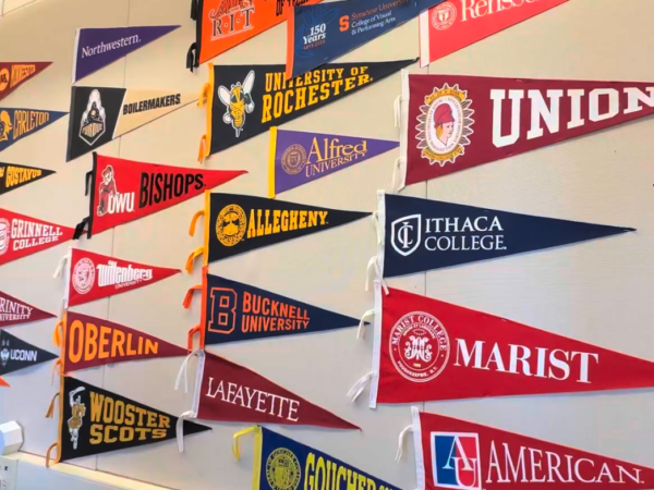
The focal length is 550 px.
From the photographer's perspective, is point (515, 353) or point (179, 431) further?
point (179, 431)

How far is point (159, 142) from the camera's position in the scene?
62.5 inches

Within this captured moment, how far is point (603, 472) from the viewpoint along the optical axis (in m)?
1.02

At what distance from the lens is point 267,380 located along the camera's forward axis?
4.45ft

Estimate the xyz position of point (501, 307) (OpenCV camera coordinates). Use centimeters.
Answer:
(36, 13, 112)

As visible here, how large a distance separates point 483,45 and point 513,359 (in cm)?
66

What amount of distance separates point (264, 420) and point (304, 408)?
4.7 inches

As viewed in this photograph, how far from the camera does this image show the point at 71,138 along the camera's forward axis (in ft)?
5.79

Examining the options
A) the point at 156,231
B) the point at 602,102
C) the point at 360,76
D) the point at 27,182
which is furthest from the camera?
the point at 27,182

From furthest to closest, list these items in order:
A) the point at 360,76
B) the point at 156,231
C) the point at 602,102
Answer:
the point at 156,231 → the point at 360,76 → the point at 602,102

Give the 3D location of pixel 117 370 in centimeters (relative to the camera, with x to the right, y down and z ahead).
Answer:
(-60, 36, 158)

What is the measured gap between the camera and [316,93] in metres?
1.36

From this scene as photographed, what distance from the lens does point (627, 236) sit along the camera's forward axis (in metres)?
1.03

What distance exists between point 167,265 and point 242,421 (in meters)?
0.48

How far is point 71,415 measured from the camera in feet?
5.39

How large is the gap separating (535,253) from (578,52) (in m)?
0.41

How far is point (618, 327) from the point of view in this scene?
102 cm

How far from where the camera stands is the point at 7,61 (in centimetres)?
198

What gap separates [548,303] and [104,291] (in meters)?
1.23

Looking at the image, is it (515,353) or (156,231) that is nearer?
(515,353)

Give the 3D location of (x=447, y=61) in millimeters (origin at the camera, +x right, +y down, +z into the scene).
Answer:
(266, -405, 1217)

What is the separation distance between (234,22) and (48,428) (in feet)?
4.38
